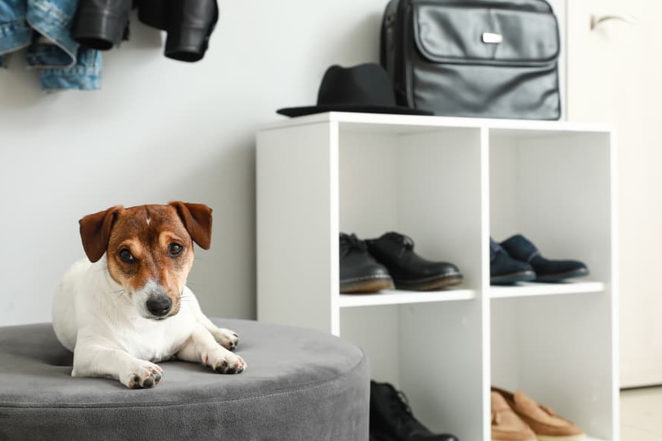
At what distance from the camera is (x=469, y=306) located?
72.7 inches

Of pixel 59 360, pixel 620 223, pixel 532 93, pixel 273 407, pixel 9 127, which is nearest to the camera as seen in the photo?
pixel 273 407

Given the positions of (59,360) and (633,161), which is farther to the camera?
(633,161)

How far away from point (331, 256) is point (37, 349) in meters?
0.61

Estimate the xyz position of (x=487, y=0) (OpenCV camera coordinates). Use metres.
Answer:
(0.41, -0.58, 2.02)

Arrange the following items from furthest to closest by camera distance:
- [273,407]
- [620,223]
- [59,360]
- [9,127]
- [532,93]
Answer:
[620,223]
[532,93]
[9,127]
[59,360]
[273,407]

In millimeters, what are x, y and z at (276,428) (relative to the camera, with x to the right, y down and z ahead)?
(-72, 272, 1021)

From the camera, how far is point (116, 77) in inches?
73.4

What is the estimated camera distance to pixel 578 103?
94.1 inches

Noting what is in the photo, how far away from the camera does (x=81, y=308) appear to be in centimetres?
116

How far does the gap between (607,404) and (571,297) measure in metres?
0.29

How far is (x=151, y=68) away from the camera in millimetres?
1897

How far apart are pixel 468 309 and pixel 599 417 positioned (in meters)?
0.48

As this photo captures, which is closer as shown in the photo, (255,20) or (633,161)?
(255,20)

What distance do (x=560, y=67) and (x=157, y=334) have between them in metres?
1.68

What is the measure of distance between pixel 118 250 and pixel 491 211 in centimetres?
143

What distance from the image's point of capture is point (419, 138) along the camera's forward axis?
6.67 ft

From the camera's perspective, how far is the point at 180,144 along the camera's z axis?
194cm

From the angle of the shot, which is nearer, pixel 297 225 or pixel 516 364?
pixel 297 225

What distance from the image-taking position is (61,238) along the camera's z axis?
5.98 ft

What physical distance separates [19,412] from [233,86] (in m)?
1.20

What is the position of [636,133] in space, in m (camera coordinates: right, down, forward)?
(0.99, -0.28, 2.50)

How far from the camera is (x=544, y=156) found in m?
2.19
